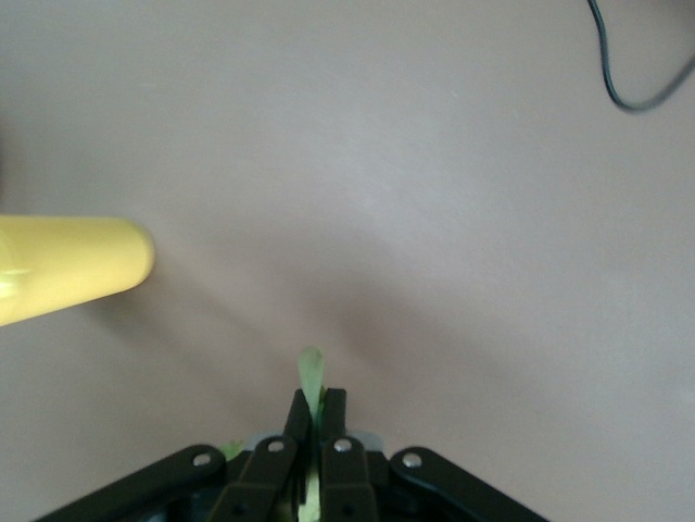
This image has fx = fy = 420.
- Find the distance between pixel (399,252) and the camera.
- 0.340 m.
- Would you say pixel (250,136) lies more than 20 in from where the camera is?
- No.
